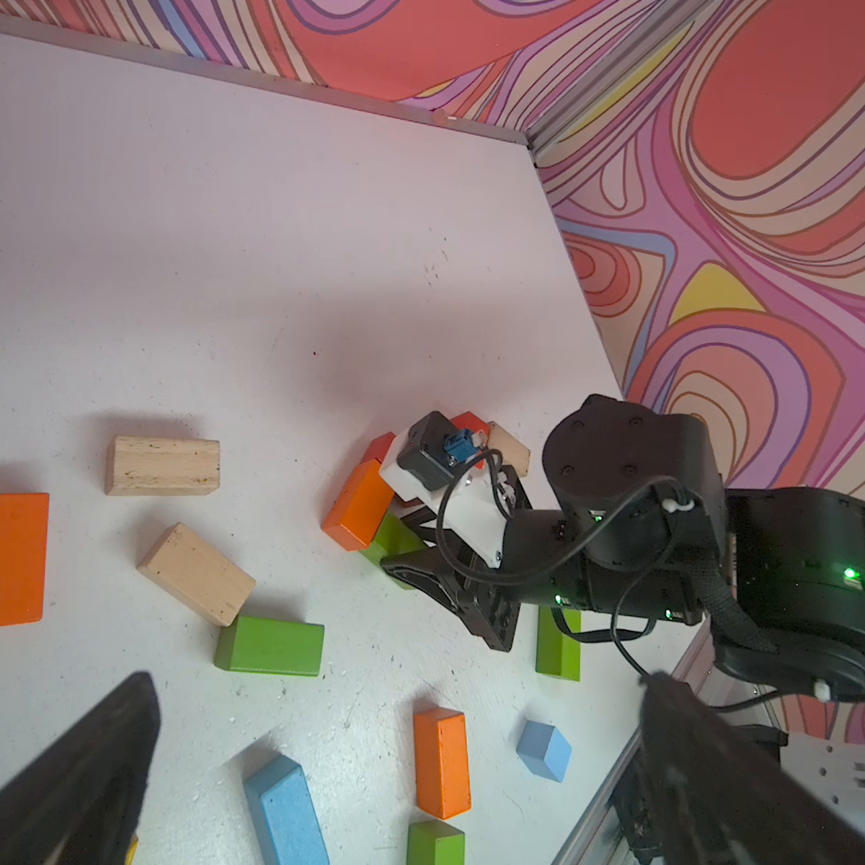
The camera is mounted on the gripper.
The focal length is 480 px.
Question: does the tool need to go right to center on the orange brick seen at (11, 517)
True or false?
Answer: false

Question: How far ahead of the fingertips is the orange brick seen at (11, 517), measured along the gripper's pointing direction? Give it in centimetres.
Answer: The orange brick seen at (11, 517): 13.2 cm.

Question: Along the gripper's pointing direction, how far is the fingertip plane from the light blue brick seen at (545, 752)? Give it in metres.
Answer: Close to 0.185 m.

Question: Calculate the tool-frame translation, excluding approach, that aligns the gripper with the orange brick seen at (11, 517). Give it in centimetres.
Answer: To line the gripper up with the orange brick seen at (11, 517) in its own frame, it should move 18.9 cm to the left and 5.9 cm down.

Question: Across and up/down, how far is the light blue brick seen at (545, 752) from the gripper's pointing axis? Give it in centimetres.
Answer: To line the gripper up with the light blue brick seen at (545, 752) in its own frame, it should move 13.0 cm to the right and 32.8 cm down.

